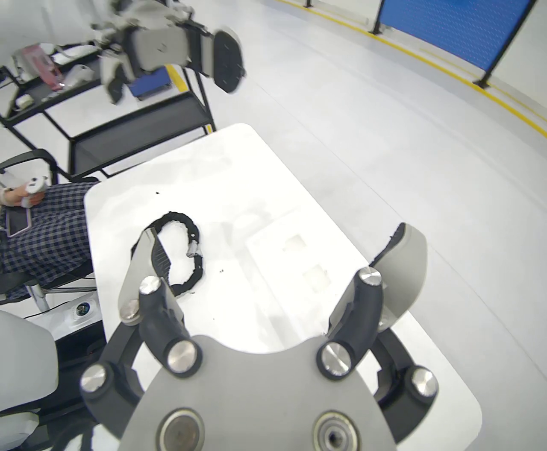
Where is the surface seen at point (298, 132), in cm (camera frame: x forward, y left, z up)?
(158.2, -24.7, 65.7)

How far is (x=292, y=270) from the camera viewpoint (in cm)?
45.4

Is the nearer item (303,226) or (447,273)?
(303,226)

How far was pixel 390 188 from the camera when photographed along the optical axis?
1294 mm

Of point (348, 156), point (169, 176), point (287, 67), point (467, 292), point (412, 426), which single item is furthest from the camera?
point (287, 67)

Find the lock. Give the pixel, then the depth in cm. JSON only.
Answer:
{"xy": [195, 261], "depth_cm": 48.3}

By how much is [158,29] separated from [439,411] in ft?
2.391

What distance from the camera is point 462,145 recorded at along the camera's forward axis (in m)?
1.432

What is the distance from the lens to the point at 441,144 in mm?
1443

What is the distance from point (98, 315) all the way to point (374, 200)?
1.465 metres

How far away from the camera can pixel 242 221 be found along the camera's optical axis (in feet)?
1.815

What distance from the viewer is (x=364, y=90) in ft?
5.884

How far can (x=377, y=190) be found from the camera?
1292 millimetres

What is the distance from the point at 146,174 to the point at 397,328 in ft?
2.626

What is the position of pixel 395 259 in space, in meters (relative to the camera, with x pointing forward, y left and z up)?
(0.083, -0.054, -0.018)

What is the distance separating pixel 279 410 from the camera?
0.049 meters

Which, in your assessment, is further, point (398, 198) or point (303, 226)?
point (398, 198)

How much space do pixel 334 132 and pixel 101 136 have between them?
1.529 meters
